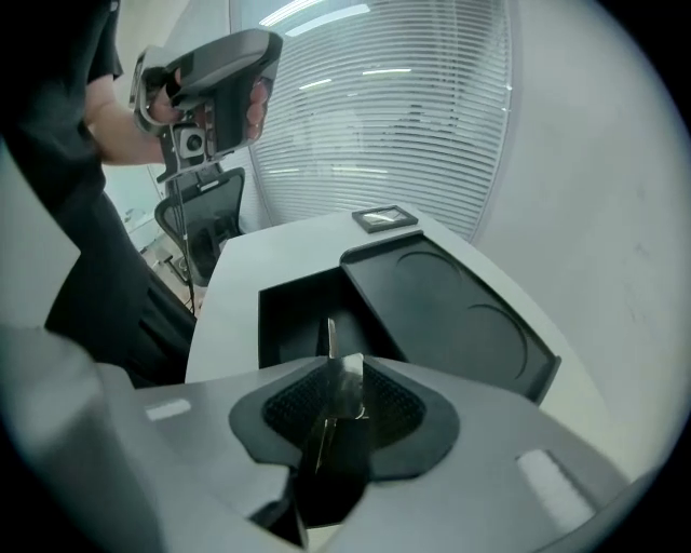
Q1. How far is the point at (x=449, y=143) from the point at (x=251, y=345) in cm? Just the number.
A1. 70.5

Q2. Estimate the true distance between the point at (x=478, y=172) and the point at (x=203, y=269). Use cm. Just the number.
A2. 140.5

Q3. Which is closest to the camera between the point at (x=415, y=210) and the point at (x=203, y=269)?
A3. point at (x=415, y=210)

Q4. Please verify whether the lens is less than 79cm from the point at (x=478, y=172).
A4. Yep

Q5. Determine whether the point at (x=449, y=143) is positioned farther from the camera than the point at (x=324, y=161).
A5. Nope

